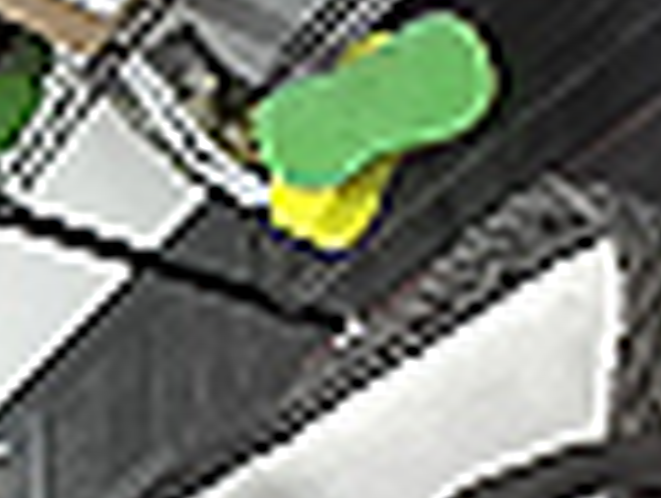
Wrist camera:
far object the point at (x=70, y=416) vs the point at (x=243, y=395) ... The point at (x=70, y=416)
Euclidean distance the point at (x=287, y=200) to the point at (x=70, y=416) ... 3.6 ft
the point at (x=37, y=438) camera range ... 6.7 ft
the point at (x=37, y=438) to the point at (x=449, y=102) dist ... 4.8 ft
